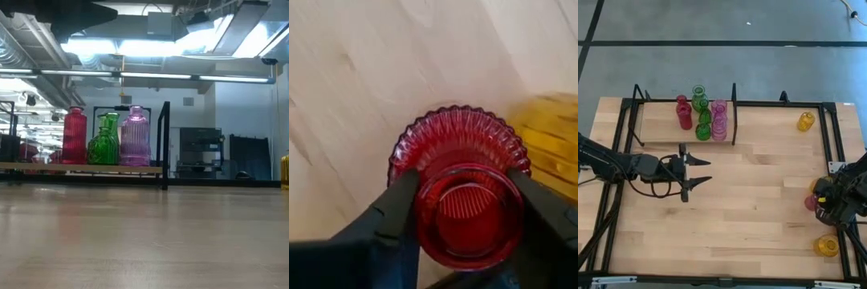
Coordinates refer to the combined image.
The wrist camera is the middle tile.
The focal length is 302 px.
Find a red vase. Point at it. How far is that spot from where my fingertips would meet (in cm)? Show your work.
Where the fingertips would meet: pixel (470, 183), depth ≈ 10.9 cm
Red vase: pixel (461, 182), depth ≈ 8.3 cm
Ahead = object depth − fingertip depth = 8.3 − 10.9 = -2.6 cm
Right of the fingertips ≈ -0.5 cm
Down from the fingertips ≈ -0.5 cm
Distance = √(ahead² + right² + down²) = √((-2.6)² + (-0.5)² + (-0.5)²) = 2.7 cm
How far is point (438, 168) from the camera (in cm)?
9.9
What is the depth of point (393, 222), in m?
0.07
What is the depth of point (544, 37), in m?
0.20
